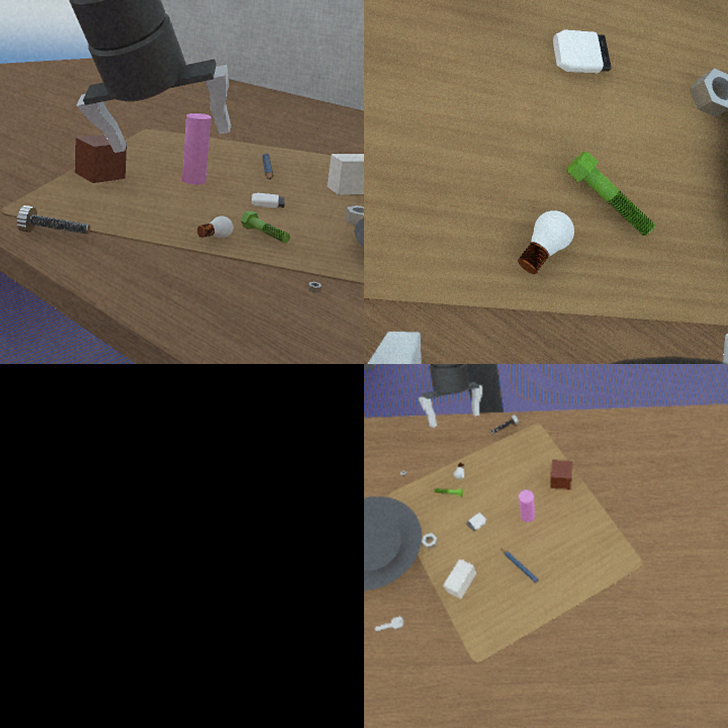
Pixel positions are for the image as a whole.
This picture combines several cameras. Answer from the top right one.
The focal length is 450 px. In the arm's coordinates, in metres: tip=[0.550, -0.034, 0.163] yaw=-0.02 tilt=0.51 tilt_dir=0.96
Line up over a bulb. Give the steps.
Bulb: at (547, 240)
Going straight down, the gripper lands at: (471, 333)
Offset right in the image ≈ 0.033 m
Offset up in the image ≈ 0.046 m
Image right, in the arm's axes = (cos(yaw), sin(yaw)) = (cos(-0.02), sin(-0.02)) = (1.000, -0.020)
Image up, in the arm's axes = (-sin(yaw), cos(yaw)) = (0.020, 1.000)
Move = offset right × image right + offset up × image up = 0.033 × (1.000, -0.020) + 0.046 × (0.020, 1.000) = (0.034, 0.045) m
New position = tip + move = (0.550, -0.034) + (0.034, 0.045) = (0.584, 0.011) m
Distance to move = √(0.034² + 0.045²) = 0.056 m
Lined up already (within 0.02 m)? 0.056 ≥ 0.02, so no
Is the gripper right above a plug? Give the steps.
Plug: at (581, 52)
Going straight down, the gripper lands at: (471, 333)
Offset right in the image ≈ 0.065 m
Offset up in the image ≈ 0.164 m
Image right, in the arm's axes = (cos(yaw), sin(yaw)) = (cos(-0.02), sin(-0.02)) = (1.000, -0.020)
Image up, in the arm's axes = (-sin(yaw), cos(yaw)) = (0.020, 1.000)
Move = offset right × image right + offset up × image up = 0.065 × (1.000, -0.020) + 0.164 × (0.020, 1.000) = (0.068, 0.163) m
New position = tip + move = (0.550, -0.034) + (0.068, 0.163) = (0.618, 0.129) m
Distance to move = √(0.068² + 0.163²) = 0.177 m
Lined up (within 0.02 m)? 0.177 ≥ 0.02, so no
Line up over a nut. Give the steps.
Nut: at (721, 88)
Going straight down, the gripper lands at: (471, 333)
Offset right in the image ≈ 0.173 m
Offset up in the image ≈ 0.158 m
Image right, in the arm's axes = (cos(yaw), sin(yaw)) = (cos(-0.02), sin(-0.02)) = (1.000, -0.020)
Image up, in the arm's axes = (-sin(yaw), cos(yaw)) = (0.020, 1.000)
Move = offset right × image right + offset up × image up = 0.173 × (1.000, -0.020) + 0.158 × (0.020, 1.000) = (0.176, 0.155) m
New position = tip + move = (0.550, -0.034) + (0.176, 0.155) = (0.726, 0.121) m
Distance to move = √(0.176² + 0.155²) = 0.235 m
Lined up already (within 0.02 m)? 0.235 ≥ 0.02, so no
